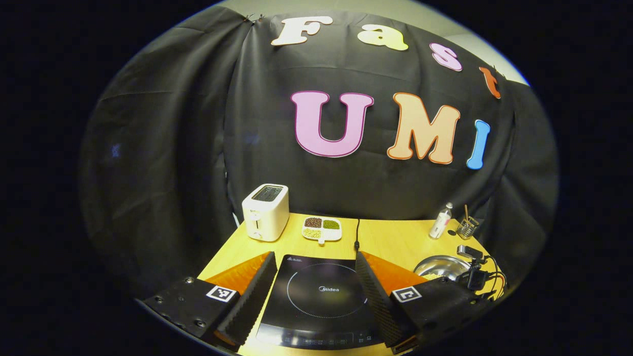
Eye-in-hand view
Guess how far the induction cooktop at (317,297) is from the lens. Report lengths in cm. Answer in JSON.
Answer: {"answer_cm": 26.8}
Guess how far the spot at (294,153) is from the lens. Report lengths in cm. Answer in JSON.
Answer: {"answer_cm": 63.2}
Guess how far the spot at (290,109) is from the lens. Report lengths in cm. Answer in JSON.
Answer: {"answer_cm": 57.8}
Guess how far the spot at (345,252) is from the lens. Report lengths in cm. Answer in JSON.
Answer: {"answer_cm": 48.2}
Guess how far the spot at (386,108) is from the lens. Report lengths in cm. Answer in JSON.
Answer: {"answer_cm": 51.8}
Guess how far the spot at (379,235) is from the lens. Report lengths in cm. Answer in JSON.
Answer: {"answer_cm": 57.1}
